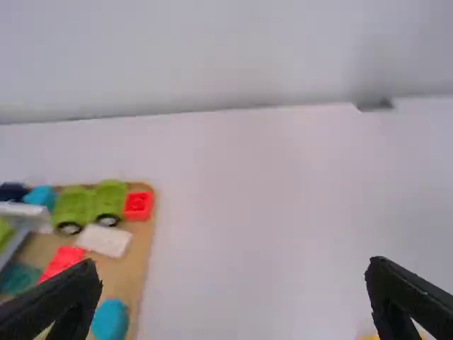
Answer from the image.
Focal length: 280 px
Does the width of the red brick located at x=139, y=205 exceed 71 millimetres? nope
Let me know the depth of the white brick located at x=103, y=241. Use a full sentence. The photo places the white brick located at x=103, y=241 at a depth of 339 millimetres.
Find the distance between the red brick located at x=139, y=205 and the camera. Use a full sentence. From the look of it, the red brick located at x=139, y=205 is 360 millimetres from the camera.
